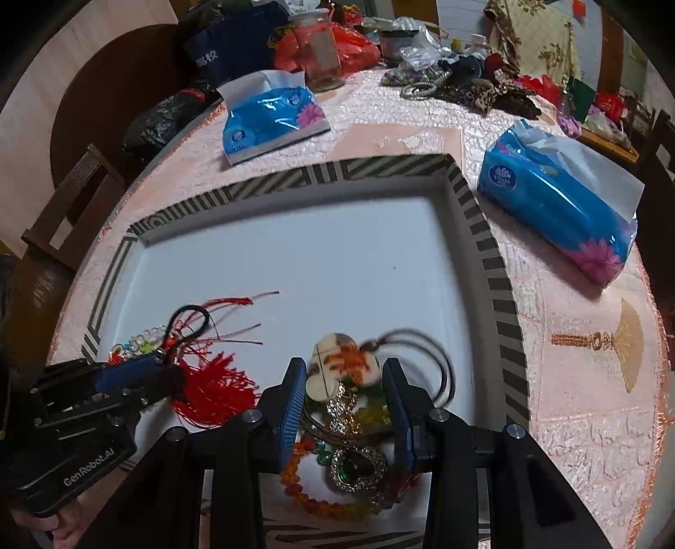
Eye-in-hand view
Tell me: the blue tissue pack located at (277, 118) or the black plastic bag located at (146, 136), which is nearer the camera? The blue tissue pack.
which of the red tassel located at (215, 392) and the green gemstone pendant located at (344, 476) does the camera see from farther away The red tassel.
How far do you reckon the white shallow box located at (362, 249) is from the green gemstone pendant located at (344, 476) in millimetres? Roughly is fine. 137 mm.
